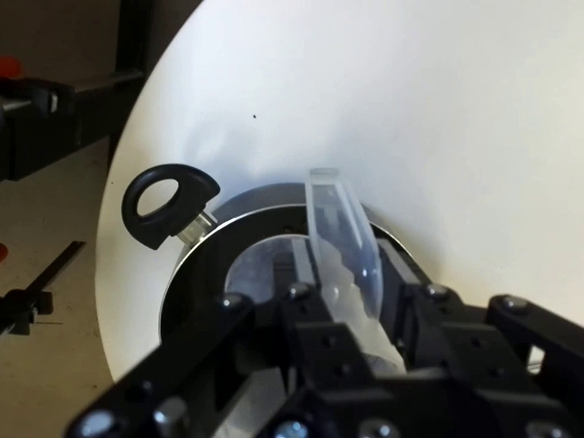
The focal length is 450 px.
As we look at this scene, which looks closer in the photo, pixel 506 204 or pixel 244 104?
pixel 244 104

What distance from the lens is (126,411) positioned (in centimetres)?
8.1

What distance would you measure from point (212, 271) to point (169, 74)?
0.205 metres

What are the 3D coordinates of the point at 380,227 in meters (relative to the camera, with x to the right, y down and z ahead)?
(0.093, 0.009, 0.483)

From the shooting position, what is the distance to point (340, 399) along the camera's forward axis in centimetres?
8.1

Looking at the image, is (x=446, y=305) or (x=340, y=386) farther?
(x=446, y=305)

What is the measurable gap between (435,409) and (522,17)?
44.9cm

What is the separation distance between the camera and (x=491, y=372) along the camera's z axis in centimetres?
9.3

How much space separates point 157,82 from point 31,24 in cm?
86.2

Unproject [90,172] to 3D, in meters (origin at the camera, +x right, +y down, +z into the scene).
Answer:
(-0.564, -0.131, 1.210)

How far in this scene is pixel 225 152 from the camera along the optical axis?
449mm

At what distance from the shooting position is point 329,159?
46.1 centimetres

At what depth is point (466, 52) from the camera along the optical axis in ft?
1.438

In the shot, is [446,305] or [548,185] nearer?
[446,305]

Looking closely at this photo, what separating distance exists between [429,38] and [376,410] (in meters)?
0.423

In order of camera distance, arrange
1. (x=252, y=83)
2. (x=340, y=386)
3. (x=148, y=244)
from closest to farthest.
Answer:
(x=340, y=386) < (x=148, y=244) < (x=252, y=83)

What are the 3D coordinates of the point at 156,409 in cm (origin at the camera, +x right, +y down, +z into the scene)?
(-2.6, 3.6, 8.2)

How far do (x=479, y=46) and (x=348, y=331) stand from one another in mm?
417

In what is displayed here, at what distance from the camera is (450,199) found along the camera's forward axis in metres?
0.486

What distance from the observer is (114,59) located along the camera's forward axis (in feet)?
3.536

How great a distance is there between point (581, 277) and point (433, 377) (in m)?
0.516

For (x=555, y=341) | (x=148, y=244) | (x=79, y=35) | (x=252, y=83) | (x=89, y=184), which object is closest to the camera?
(x=555, y=341)

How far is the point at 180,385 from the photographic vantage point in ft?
0.290
